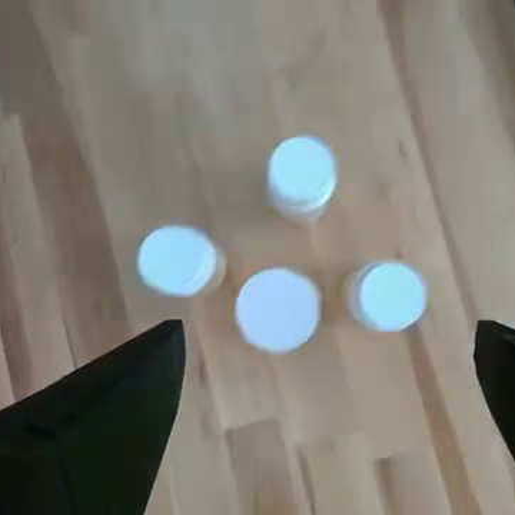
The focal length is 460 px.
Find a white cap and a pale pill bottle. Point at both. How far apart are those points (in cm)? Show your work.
White cap: pixel (276, 309), depth ~ 24.7 cm
Pale pill bottle: pixel (302, 162), depth ~ 24.9 cm
Gap in the image plane ~ 8.0 cm
Depth gap = 24.9 - 24.7 = 0.2 cm
Total distance = sqrt(gap in the image plane**2 + depth gap**2) = sqrt(8.0**2 + 0.2**2) = 8.0 cm
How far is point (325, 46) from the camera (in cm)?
32.5
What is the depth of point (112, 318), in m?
0.313
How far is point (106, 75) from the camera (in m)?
0.326
